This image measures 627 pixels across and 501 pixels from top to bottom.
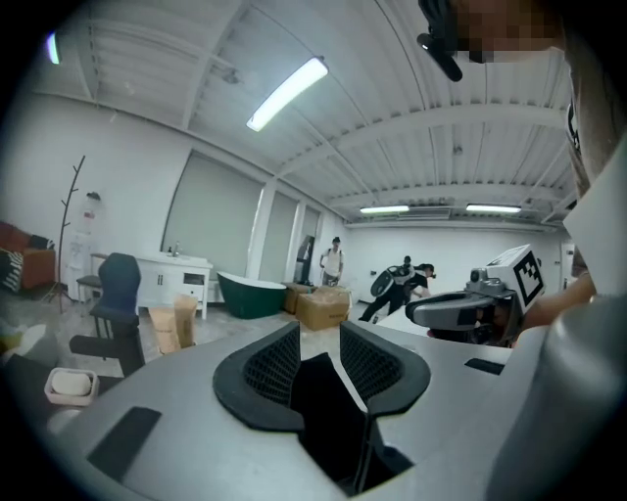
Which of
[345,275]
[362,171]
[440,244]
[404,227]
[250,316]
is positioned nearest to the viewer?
[250,316]

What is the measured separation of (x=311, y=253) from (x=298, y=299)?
6.104 feet

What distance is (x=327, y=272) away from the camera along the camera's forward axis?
296.5cm

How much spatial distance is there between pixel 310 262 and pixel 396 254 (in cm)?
254.7

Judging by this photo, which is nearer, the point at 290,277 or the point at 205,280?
the point at 205,280

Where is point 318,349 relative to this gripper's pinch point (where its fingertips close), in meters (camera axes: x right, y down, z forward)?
(-0.003, 1.237, 1.569)

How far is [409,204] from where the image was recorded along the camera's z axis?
3381mm

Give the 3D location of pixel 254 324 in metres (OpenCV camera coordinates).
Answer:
(-0.981, 1.158, 2.024)

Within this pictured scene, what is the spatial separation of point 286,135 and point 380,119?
4.609ft

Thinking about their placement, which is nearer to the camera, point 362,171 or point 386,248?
point 362,171

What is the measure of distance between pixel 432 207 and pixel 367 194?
1599 millimetres

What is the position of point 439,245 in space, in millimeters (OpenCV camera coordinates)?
(3197, -99, 3300)

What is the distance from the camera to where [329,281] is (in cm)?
294.3

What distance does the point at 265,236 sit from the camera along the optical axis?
306.3cm

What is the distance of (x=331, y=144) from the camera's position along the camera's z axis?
6.171ft

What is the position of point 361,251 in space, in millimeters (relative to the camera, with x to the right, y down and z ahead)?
(1408, 103, 4806)

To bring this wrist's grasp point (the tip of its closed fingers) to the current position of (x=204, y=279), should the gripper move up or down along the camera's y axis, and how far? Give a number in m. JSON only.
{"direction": "down", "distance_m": 0.373}

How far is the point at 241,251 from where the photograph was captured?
270.8cm

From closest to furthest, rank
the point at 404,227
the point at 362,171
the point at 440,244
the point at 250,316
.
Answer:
the point at 250,316 < the point at 362,171 < the point at 440,244 < the point at 404,227

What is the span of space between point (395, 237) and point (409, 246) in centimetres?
51.7

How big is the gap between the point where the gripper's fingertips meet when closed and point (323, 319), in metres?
2.475

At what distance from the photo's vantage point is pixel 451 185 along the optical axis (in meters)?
2.190

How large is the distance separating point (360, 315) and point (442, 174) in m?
3.411

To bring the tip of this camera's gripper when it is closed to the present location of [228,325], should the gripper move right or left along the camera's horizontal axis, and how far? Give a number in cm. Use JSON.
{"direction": "left", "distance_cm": 127.4}

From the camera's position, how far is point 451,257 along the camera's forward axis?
3053 millimetres

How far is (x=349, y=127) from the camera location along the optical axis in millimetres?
1694

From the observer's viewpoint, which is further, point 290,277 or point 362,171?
point 290,277
